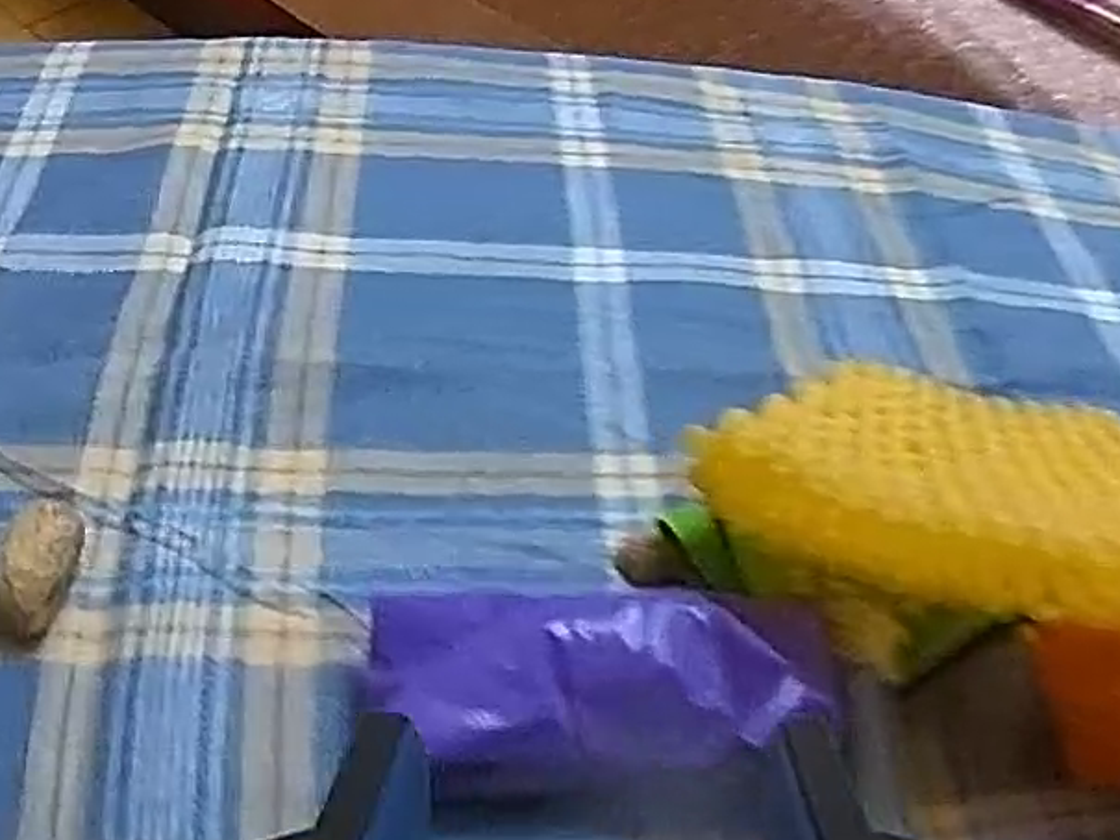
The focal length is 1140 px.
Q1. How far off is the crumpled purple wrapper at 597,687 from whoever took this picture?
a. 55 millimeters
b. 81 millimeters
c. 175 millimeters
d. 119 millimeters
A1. c

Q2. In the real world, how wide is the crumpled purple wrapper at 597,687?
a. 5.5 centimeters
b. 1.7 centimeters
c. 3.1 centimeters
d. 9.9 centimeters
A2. c

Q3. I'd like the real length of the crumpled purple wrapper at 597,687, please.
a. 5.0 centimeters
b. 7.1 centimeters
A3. b

